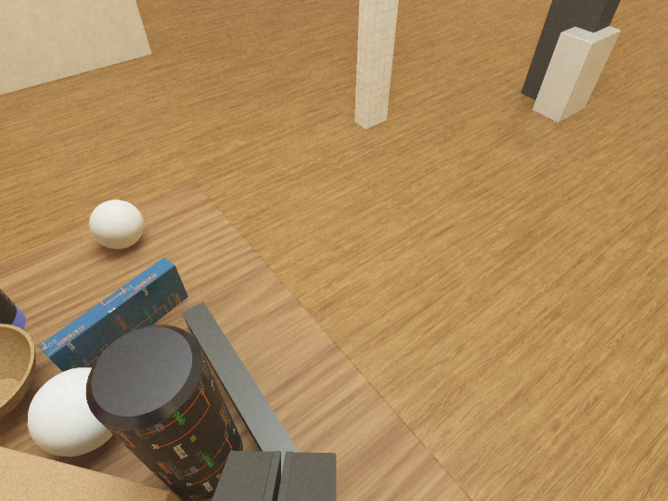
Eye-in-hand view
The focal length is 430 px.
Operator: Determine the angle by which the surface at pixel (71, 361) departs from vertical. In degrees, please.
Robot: approx. 0 deg
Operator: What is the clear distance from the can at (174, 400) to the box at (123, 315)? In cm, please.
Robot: approx. 9 cm
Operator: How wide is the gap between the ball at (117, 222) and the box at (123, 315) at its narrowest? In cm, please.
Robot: approx. 7 cm
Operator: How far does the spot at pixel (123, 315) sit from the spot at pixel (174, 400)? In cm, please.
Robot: approx. 18 cm
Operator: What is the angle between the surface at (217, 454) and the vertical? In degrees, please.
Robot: approx. 0 deg
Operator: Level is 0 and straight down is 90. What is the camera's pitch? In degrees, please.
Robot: approx. 48 deg
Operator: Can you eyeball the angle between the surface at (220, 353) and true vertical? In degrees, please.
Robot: approx. 90 deg
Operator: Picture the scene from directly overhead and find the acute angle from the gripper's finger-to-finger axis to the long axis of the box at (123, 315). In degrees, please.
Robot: approx. 52 deg
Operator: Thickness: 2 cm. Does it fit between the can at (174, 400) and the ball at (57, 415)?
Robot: yep
